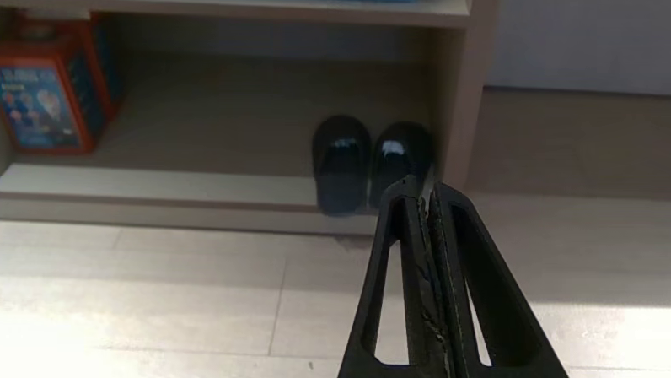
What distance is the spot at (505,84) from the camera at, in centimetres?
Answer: 133.8 cm
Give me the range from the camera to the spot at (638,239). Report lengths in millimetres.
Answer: 979 mm
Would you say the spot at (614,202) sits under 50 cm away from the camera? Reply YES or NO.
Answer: NO
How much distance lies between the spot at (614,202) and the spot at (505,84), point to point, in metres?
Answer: 0.430 m
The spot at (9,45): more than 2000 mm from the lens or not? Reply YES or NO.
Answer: NO
